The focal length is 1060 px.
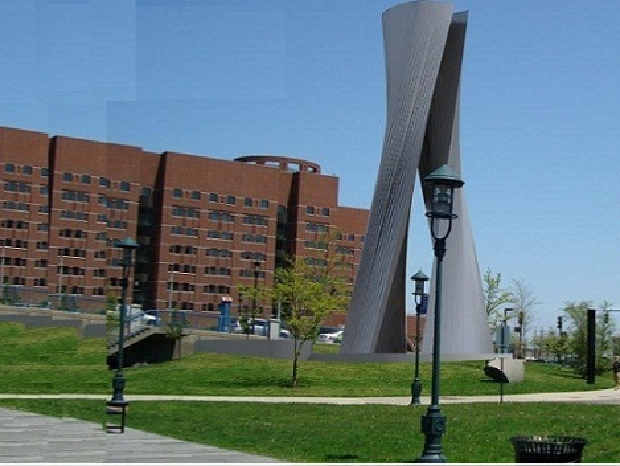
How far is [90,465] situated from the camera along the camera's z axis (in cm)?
975

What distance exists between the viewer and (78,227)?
14.1 meters

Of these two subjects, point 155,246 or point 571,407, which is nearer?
point 571,407

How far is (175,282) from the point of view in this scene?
1973 inches

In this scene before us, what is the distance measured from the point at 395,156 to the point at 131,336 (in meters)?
9.54

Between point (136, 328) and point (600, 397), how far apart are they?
10017mm

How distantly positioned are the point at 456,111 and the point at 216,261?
3375 cm

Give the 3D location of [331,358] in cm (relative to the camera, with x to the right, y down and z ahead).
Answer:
(57, 331, 2813)

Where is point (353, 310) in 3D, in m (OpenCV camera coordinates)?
(1.13, 2.00, 27.36)

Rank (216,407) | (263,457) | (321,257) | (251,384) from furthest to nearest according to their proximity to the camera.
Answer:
(321,257), (251,384), (216,407), (263,457)

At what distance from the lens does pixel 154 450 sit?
435 inches

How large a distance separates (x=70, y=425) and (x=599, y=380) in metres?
21.8

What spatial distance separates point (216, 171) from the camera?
61148 mm

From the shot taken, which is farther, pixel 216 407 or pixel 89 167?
pixel 216 407

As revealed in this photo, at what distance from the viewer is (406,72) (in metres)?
27.3

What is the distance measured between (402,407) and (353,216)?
57537 mm

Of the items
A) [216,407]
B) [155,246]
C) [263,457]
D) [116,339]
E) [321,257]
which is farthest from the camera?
[155,246]

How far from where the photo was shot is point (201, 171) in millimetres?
52868

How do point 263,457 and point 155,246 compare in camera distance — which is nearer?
point 263,457

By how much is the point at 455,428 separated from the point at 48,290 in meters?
6.80

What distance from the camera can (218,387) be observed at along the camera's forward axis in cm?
2272

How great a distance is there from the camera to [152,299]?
43514mm

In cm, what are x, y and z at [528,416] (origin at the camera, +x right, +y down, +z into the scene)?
(335, 282, 1606)
